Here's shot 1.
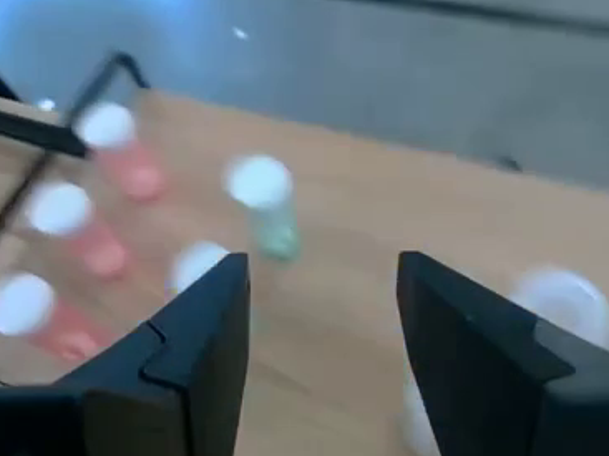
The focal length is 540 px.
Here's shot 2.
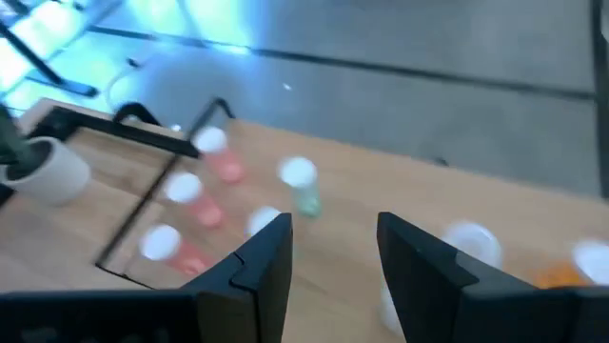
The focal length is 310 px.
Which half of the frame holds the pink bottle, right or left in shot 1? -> Left
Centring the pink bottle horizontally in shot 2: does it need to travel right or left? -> Right
